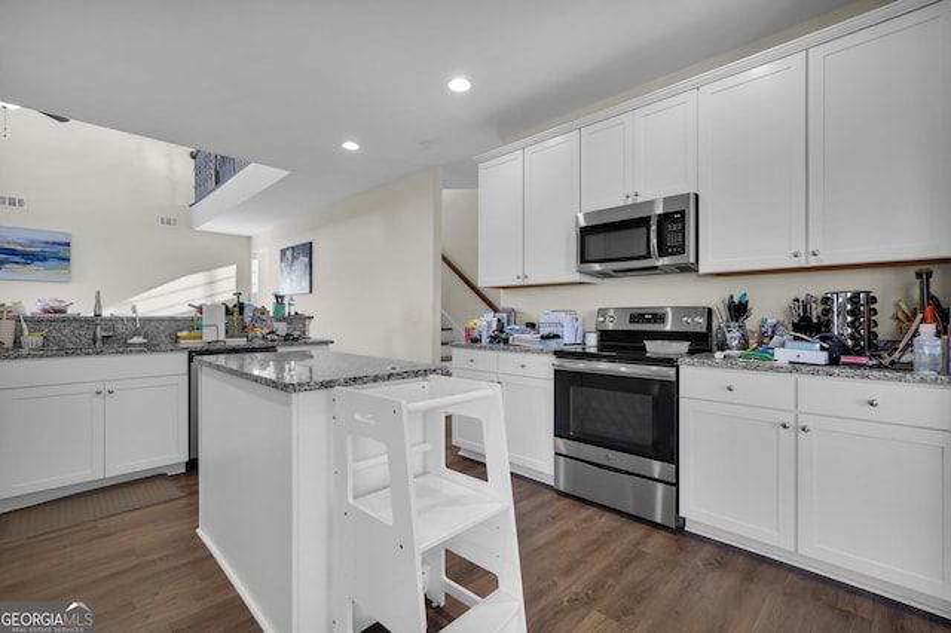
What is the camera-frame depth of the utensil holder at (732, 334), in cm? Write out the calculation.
Opposite edges: (715, 335), (748, 335)
True size across the view ≈ 18.0 cm
Apparent size = 748 - 715 = 33 px
Focal length ≈ 440 px
Distance = focal length · true size / apparent size = 440 · 18.0 / 33 = 240.0 cm
